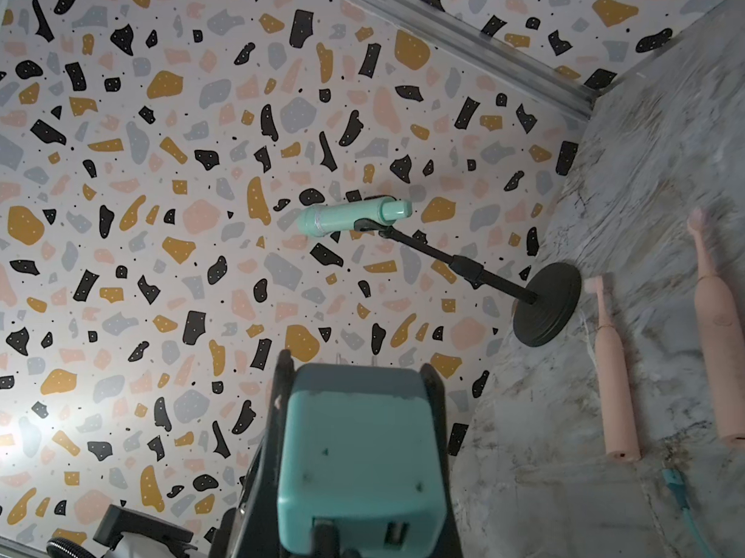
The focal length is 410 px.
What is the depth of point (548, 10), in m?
0.586
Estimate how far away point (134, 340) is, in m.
0.698
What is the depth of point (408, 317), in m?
0.720
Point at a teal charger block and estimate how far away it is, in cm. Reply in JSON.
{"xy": [360, 477], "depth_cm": 10.0}
